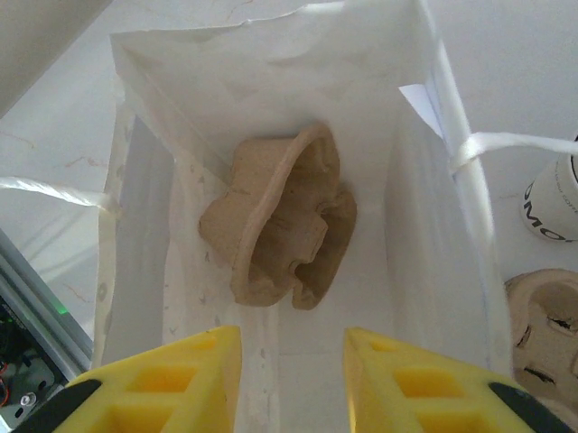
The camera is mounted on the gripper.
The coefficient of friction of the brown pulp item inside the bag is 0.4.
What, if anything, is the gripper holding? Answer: Nothing
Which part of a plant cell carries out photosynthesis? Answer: The chloroplast
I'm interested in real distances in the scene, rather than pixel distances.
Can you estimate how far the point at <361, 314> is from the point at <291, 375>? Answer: Approximately 9.0cm.
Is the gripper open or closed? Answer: The gripper is open.
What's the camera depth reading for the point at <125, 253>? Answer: Approximately 13.1cm.
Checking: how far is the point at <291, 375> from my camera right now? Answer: Approximately 34.1cm.
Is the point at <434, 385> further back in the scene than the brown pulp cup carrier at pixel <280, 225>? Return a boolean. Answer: False
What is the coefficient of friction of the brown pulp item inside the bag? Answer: Its coefficient of friction is 0.4.
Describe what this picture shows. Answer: Two yellow gripper fingers reach over an open white paper bag with a brown molded pulp cup carrier inside, while part of another carrier and a white cup sit to the right.
